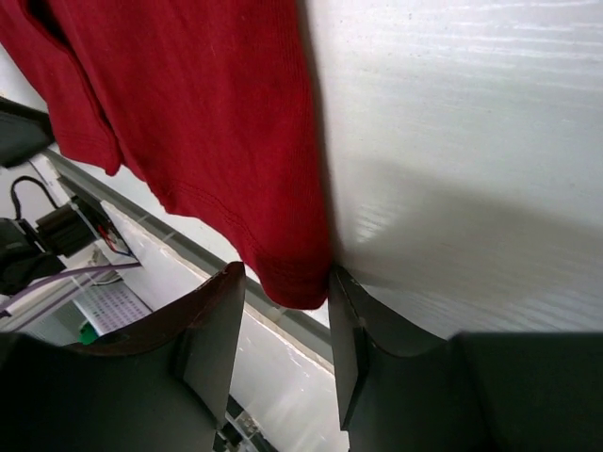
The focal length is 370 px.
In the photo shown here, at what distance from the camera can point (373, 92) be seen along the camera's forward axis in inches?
3.37

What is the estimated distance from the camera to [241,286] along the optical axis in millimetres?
140

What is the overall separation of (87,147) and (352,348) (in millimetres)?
264

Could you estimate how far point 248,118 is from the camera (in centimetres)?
11.4

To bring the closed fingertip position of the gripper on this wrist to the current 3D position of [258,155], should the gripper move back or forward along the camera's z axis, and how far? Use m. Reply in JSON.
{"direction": "back", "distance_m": 0.027}

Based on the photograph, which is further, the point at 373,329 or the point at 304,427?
the point at 304,427

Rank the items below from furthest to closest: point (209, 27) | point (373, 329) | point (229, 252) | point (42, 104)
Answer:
1. point (42, 104)
2. point (229, 252)
3. point (209, 27)
4. point (373, 329)

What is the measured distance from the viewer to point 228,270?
13.1 cm

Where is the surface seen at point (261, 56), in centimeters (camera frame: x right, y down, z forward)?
(-1.1, -4.6, 9.7)

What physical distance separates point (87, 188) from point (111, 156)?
252mm

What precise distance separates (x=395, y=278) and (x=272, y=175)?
53 millimetres

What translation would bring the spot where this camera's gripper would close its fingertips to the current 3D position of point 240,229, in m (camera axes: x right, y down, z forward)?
(-0.020, -0.018, 0.010)

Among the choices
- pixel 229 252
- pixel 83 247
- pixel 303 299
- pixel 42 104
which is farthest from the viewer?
pixel 83 247

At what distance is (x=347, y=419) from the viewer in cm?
9.5

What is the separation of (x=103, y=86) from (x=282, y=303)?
0.124 m

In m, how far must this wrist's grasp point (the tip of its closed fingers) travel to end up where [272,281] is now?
0.007

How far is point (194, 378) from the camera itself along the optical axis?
0.078m

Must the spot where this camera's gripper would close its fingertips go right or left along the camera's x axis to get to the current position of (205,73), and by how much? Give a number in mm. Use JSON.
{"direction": "left", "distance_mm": 25}

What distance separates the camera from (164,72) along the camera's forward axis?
13.8 cm

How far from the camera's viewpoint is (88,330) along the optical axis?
80.9 cm

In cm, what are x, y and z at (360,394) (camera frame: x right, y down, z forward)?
(1.2, 3.3, 7.5)

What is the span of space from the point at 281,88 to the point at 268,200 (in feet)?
0.133

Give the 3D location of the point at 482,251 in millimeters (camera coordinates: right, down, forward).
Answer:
(45, 5, 91)

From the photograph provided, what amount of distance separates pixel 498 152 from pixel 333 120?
0.143ft

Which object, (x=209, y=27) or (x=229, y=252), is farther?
(x=229, y=252)

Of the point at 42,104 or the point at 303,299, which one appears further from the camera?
the point at 42,104

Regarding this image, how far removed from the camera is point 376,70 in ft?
0.268
